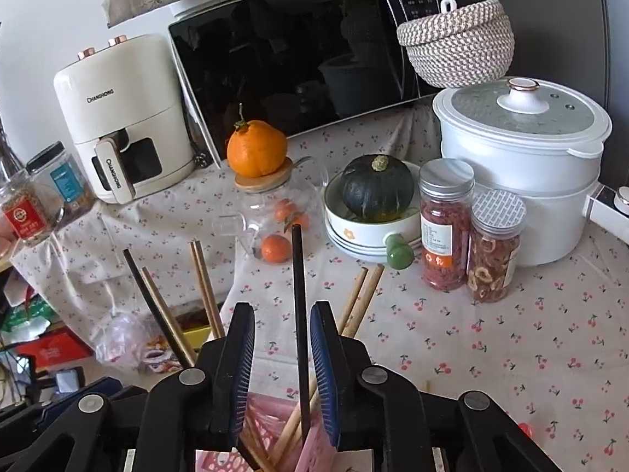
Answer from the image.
Can the hand, opened 0.1 meters, get around the squash located at (255, 146)? Return a boolean.

true

Which is the more faraway one, the white electric pot located at (532, 139) or the squash located at (255, 146)?

squash

distance the white electric pot located at (532, 139) and the squash located at (255, 146)
In m, please. Digits only.

0.312

